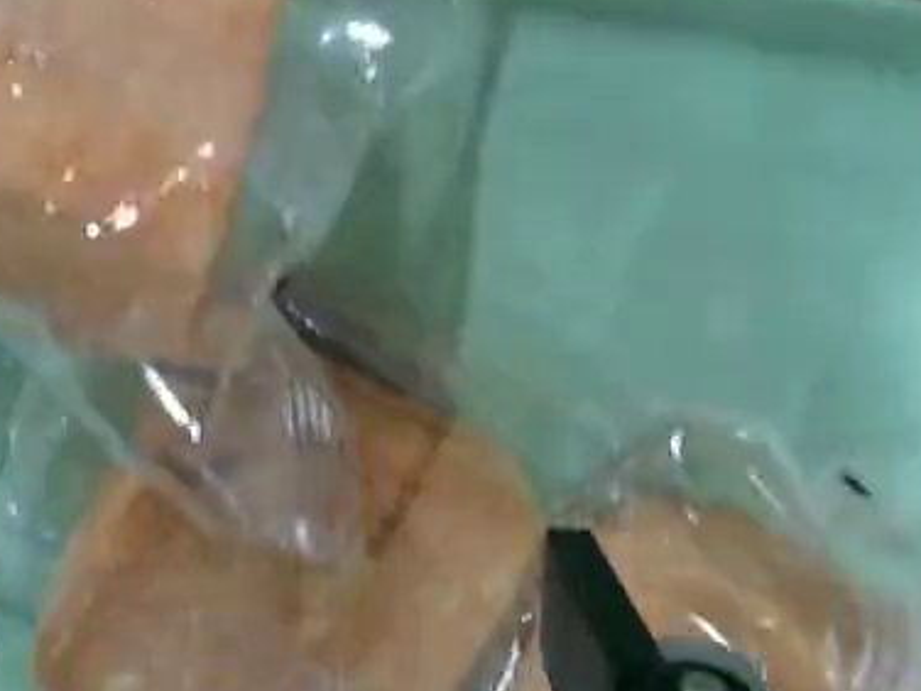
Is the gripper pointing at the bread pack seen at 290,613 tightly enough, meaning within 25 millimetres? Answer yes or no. Yes
